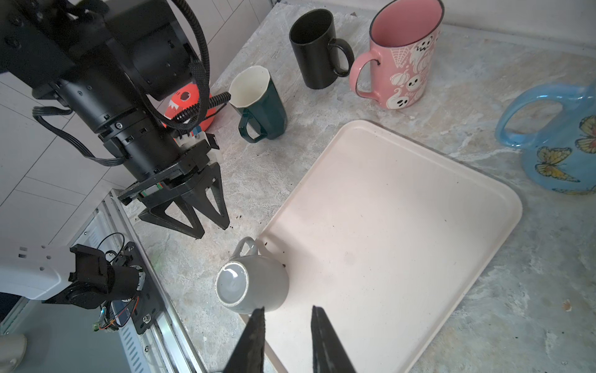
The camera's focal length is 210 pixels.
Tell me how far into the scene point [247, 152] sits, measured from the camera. Looking through the camera, point [247, 152] is about 0.477 m away.
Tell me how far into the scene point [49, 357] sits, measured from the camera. Looking through the camera, point [49, 357] is about 0.499 m away.
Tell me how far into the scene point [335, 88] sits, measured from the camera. Looking through the camera, point [335, 88] is about 0.444 m away.
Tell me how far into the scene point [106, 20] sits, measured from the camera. Looking through the camera, point [106, 20] is about 0.169 m away.
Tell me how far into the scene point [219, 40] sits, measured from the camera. Looking through the camera, point [219, 40] is about 0.623 m away.
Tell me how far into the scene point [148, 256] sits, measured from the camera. Looking through the camera, point [148, 256] is about 0.487 m away.
